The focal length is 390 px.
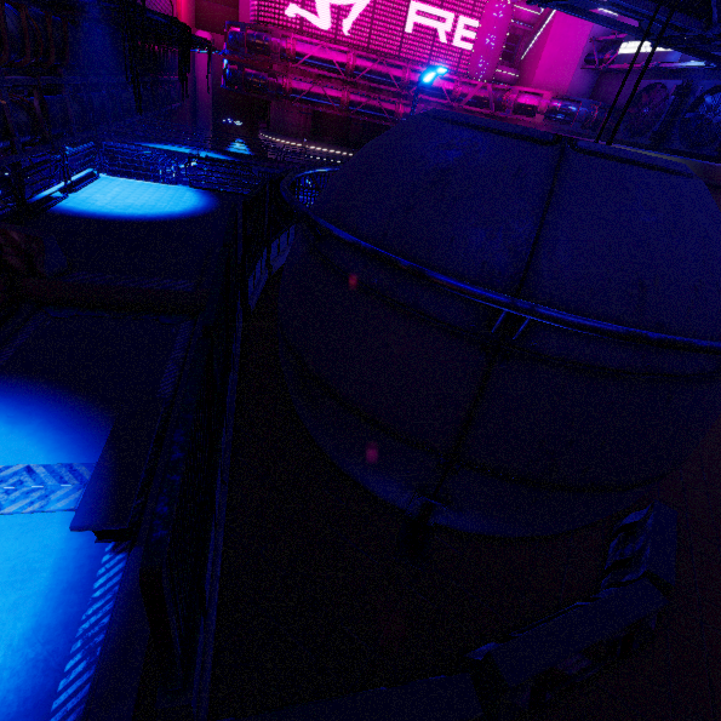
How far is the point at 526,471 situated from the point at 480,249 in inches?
102

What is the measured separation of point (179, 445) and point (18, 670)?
11.0 ft

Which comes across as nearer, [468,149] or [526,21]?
[468,149]

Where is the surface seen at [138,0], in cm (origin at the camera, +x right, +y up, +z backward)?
(-2029, 3295, -3501)

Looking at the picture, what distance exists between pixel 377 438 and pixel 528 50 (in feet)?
151

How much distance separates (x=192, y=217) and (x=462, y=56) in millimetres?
34484

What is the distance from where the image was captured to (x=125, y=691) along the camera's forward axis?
12.2ft

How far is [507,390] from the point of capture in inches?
163

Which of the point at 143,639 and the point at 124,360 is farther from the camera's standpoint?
the point at 124,360

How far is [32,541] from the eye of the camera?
15.6ft

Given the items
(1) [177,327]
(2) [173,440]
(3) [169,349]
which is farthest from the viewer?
(1) [177,327]

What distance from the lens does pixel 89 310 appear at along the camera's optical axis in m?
8.84

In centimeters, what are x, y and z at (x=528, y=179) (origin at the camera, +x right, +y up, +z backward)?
(182, 196, -417)

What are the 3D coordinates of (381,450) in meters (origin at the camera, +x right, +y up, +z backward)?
(0.27, -1.17, -5.08)

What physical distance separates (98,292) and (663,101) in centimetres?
3782

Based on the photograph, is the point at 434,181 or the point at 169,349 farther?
the point at 169,349

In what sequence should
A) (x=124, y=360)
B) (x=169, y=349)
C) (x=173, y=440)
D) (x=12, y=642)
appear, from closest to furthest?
(x=173, y=440) → (x=12, y=642) → (x=124, y=360) → (x=169, y=349)

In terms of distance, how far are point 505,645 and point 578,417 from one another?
240cm

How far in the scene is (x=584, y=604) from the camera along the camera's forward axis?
15.8ft

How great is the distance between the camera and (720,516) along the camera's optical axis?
713cm

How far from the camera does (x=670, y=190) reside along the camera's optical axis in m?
4.30

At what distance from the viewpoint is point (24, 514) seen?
4.99 metres

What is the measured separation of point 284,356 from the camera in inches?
253
